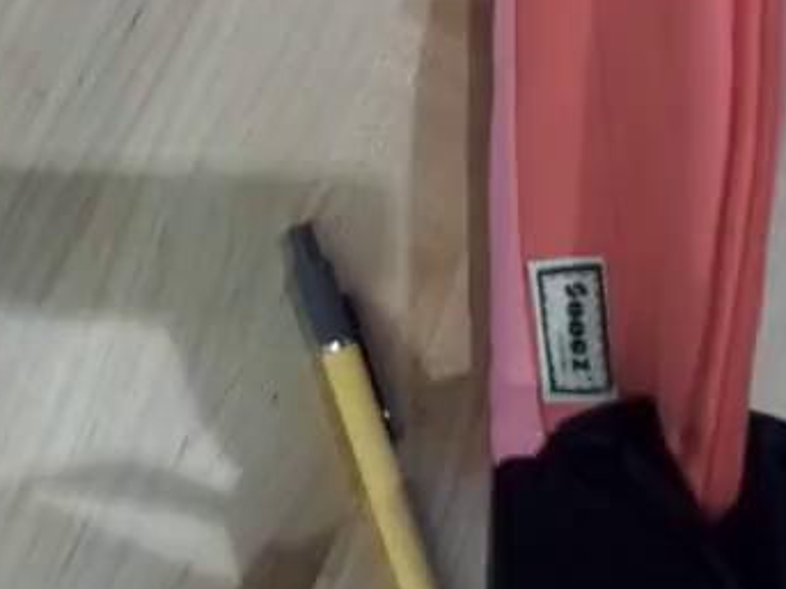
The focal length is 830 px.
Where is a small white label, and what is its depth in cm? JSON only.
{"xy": [569, 305], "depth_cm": 19.5}
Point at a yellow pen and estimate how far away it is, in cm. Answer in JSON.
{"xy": [321, 296], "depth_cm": 22.0}
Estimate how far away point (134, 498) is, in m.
0.211
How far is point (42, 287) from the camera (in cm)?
20.2
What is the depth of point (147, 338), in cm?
21.2
